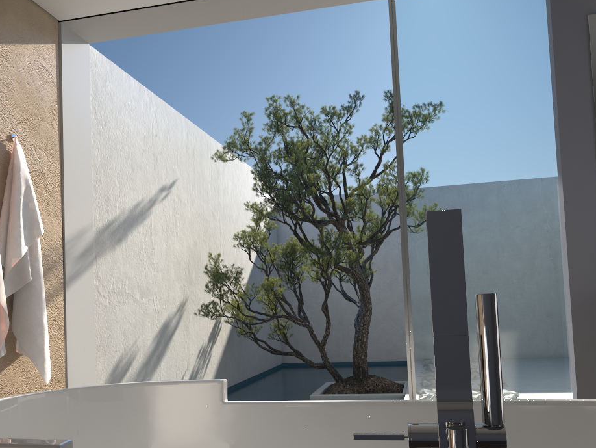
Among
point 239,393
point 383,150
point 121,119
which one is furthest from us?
point 239,393

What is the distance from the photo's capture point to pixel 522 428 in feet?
5.36

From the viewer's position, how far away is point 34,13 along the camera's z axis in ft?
12.8

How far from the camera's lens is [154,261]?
5.25m

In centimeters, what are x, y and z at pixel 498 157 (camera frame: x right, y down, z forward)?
(118, -39, 340)

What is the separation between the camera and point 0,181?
3425 millimetres

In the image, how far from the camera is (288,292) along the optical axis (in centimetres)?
956

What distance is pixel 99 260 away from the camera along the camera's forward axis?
4361mm

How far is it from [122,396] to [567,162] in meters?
2.62

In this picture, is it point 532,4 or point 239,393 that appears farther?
point 239,393

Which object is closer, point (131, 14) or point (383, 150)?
point (131, 14)

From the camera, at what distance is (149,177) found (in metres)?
5.30

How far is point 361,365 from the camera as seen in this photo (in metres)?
6.20

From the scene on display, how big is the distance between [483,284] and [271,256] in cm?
361

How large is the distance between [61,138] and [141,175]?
1127 mm

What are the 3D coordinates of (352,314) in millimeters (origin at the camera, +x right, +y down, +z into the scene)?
(895, 1471, 9271)

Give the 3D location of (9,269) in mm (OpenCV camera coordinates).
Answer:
(-1635, 259, 3258)

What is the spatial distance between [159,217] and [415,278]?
2864 mm

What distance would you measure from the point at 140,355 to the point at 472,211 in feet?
9.90

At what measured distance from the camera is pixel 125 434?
1.85m

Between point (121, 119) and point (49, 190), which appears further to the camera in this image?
point (121, 119)

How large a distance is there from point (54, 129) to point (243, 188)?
13.7ft

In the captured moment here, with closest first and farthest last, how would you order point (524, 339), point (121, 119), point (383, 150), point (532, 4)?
point (524, 339), point (532, 4), point (121, 119), point (383, 150)
